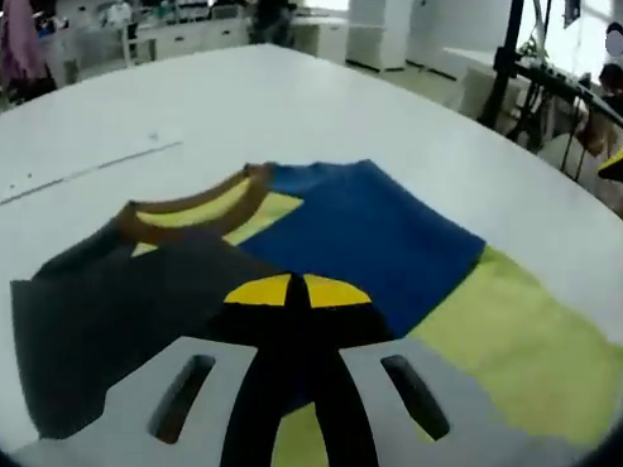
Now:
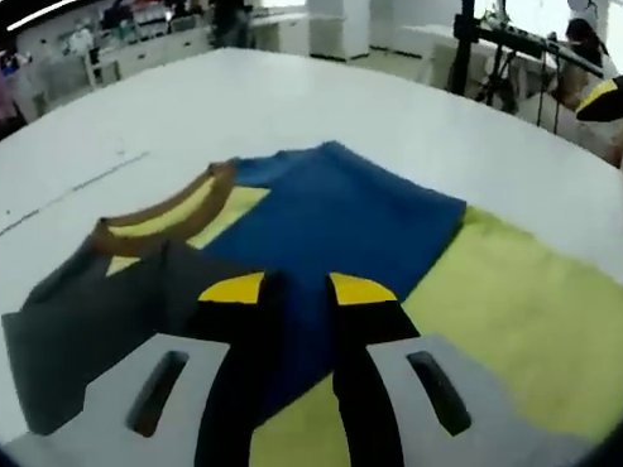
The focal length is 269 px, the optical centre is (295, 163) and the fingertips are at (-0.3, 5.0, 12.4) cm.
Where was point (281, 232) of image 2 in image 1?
[310, 245]
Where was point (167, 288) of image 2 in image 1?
[192, 283]
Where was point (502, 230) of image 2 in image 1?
[513, 273]
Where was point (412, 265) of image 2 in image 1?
[427, 295]
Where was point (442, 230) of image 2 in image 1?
[460, 265]
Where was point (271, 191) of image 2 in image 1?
[304, 201]
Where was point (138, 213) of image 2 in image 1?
[169, 203]
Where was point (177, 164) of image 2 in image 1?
[210, 159]
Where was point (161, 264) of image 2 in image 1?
[186, 256]
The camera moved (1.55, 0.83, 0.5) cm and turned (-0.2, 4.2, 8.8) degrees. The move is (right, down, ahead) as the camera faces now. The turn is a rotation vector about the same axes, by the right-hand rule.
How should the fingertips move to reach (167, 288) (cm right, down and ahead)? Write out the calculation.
Match in image 1: (192, 283)
Lens distortion: too large to triangulate
Estimated depth ≈ 13.7 cm
Right of the camera ≈ -7.8 cm
Down from the camera ≈ 7.6 cm
Offset = (right, down, depth) − fingertips = (-7.8, 7.6, 13.7) − (-0.3, 5.0, 12.4) = (-7.5, 2.6, 1.3) cm
Is that point where the fingertips would close? no
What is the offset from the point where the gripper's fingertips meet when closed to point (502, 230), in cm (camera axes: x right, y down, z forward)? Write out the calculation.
Match in image 1: (513, 273)
Lens distortion: too large to triangulate
Estimated depth ≈ 15.9 cm
Right of the camera ≈ 16.1 cm
Down from the camera ≈ 5.2 cm
Offset = (right, down, depth) − fingertips = (16.1, 5.2, 15.9) − (-0.3, 5.0, 12.4) = (16.4, 0.2, 3.5) cm
Is that point where the fingertips would close? no
